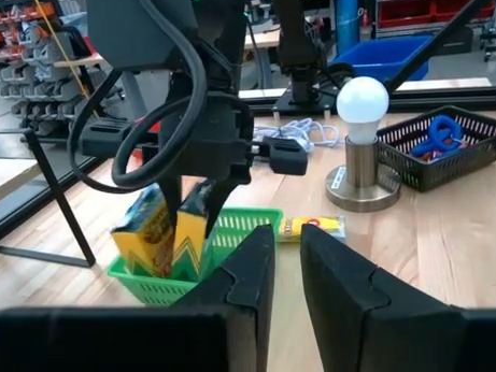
**If this photo were placed immediately to the right of another photo, would the green basket seen at (x=157, y=291) be closer to the join than to this photo's outer edge?**
yes

**Of the two upright gridlines in a rule-of-thirds overlay, which one, left or right, is more distant from the green basket seen at (x=157, y=291)?**
right

